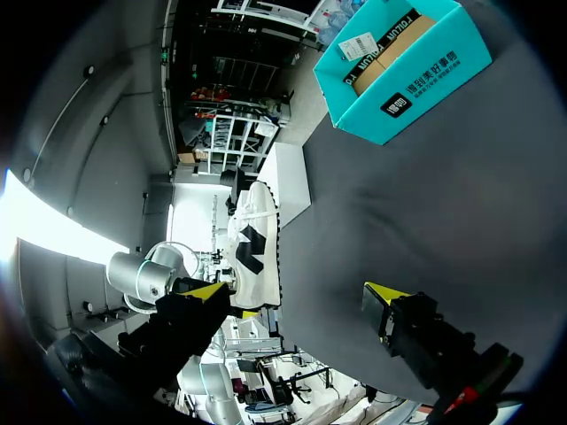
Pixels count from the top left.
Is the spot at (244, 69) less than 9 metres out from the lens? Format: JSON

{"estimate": true}

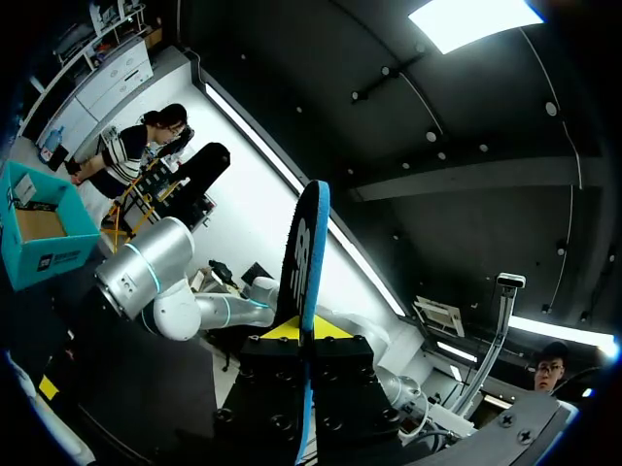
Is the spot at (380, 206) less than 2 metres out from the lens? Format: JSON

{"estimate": false}

